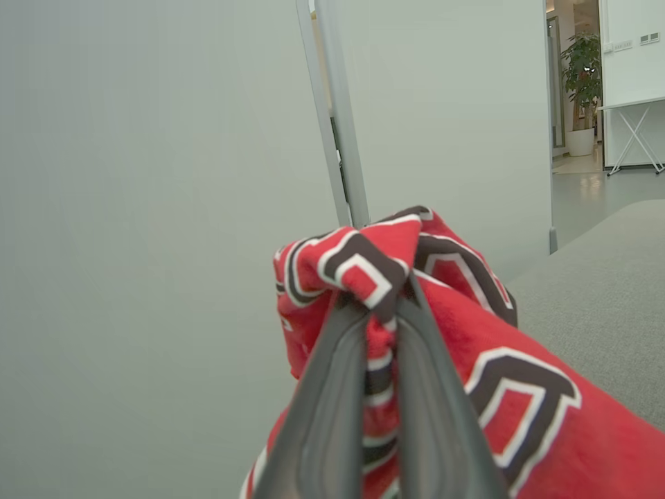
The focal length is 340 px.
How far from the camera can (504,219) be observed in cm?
106.1

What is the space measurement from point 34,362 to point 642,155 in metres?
4.223

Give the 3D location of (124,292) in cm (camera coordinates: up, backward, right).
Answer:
(-6.0, -51.3, -29.4)

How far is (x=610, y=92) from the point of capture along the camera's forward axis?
2939 mm

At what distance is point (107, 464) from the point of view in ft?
1.720

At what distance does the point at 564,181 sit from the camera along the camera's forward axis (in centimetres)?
319.9

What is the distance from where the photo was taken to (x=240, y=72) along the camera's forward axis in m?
0.560

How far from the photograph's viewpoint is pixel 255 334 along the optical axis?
63.3cm

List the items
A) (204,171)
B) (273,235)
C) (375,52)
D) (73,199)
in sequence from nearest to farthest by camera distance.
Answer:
(73,199), (204,171), (273,235), (375,52)

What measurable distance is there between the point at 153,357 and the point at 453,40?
96.4 centimetres

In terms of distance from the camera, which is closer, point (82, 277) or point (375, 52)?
point (82, 277)

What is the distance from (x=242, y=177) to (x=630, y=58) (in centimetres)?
398.7

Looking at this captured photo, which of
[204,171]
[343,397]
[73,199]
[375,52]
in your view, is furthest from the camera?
[375,52]

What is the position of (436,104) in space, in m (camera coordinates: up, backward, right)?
(0.370, -0.826, 0.265)

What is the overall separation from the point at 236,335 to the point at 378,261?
581 millimetres

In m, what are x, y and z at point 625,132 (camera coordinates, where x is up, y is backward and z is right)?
(1.130, -2.899, 2.829)

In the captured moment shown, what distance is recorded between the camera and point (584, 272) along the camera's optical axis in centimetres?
58.5

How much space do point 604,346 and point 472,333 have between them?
465mm

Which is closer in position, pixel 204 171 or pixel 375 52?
pixel 204 171

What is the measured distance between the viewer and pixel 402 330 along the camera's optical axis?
7.3 centimetres

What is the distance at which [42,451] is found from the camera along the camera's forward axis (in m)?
0.479

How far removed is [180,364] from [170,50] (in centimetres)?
47.5

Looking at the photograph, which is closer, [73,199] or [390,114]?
[73,199]
